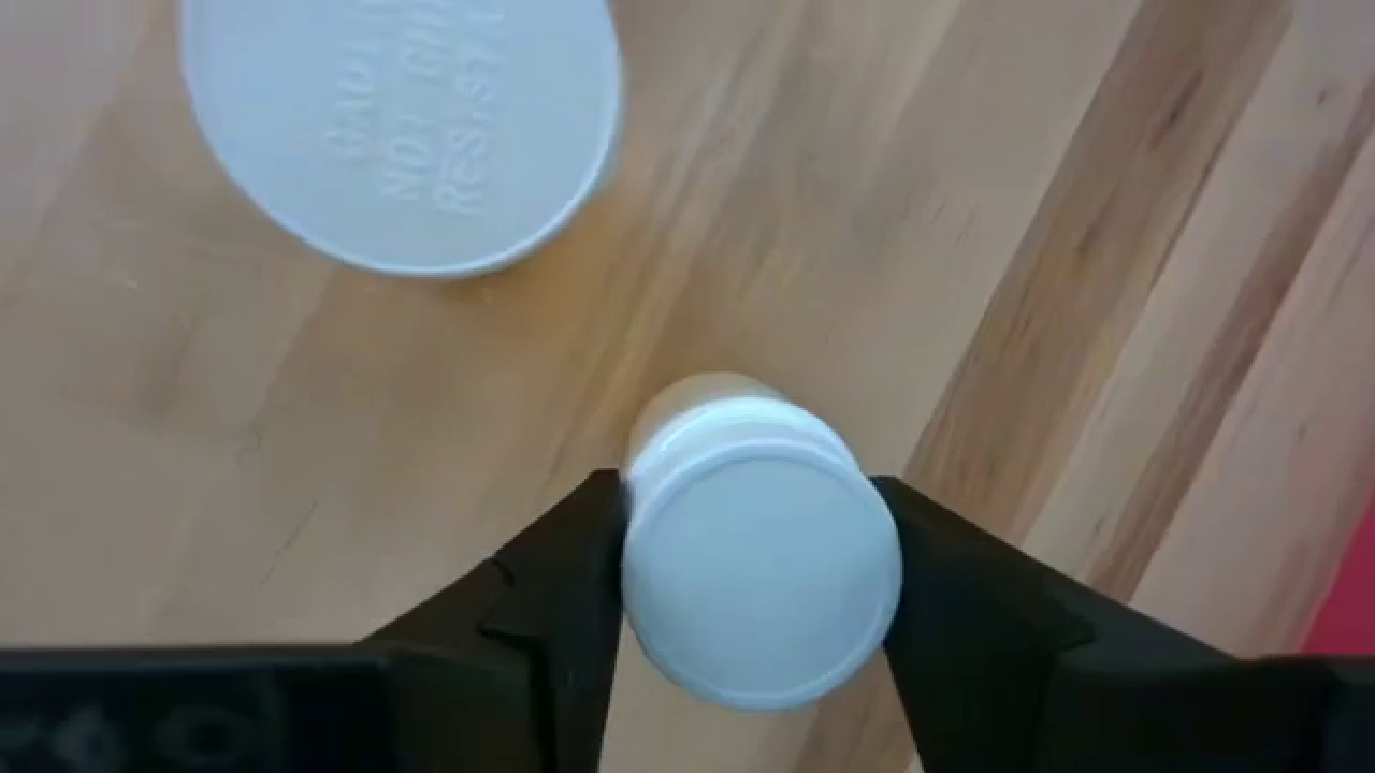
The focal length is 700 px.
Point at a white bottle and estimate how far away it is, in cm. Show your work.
Location: (761, 570)
Opposite edges: (626, 542), (896, 542)
Span in the image = 896 - 626 = 270 px
Real span ≈ 3.4 cm
Distance = focal length × real span / span in the image = 700 × 3.4 / 270 = 8.8 cm
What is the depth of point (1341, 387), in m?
0.208
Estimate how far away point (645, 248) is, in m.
0.146
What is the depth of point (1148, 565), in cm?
19.5
